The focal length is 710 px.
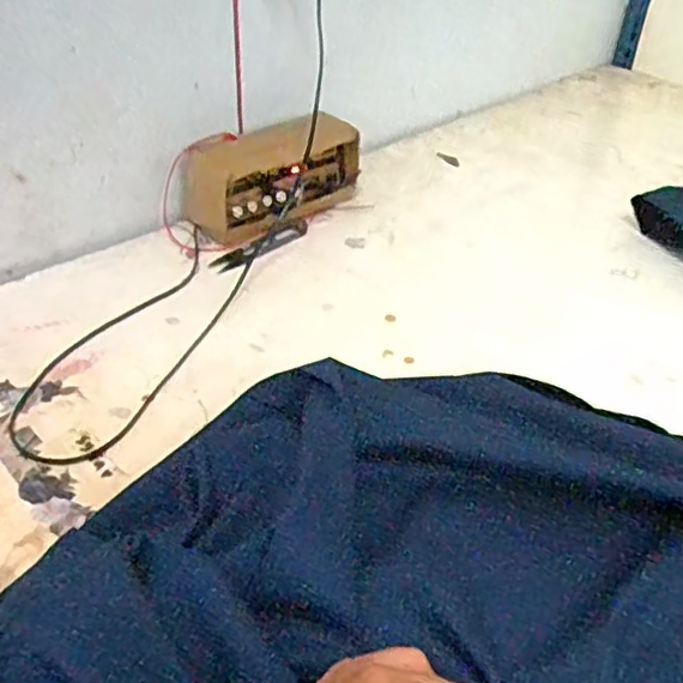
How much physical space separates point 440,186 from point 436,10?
229 mm

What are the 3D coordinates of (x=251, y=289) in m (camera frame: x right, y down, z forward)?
(-0.082, -0.047, 0.640)

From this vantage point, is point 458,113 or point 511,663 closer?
point 511,663

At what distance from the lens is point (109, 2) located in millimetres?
605

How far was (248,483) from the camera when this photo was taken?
0.420 m

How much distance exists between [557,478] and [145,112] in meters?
0.489

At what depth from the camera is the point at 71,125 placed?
2.050 ft

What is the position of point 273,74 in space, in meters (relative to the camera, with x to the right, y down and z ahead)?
(-0.070, -0.276, 0.732)

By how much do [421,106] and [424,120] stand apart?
0.88 inches

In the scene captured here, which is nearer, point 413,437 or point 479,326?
point 413,437

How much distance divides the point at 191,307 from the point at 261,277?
7.4 cm

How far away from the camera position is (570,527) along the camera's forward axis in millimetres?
431

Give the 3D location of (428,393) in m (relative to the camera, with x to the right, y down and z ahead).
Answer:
(0.062, 0.037, 0.503)

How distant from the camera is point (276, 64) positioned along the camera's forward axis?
72.6 cm

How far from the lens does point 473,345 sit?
1.985 feet

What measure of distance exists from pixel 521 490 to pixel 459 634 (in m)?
0.106

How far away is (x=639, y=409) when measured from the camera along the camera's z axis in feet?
1.798

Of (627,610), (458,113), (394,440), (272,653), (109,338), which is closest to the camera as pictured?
(272,653)

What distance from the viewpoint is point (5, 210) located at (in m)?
0.635

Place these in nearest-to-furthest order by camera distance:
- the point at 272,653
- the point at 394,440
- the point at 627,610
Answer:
the point at 272,653 → the point at 627,610 → the point at 394,440

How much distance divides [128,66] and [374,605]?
1.675 feet

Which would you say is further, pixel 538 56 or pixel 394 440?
pixel 538 56

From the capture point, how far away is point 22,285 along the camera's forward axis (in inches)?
25.25
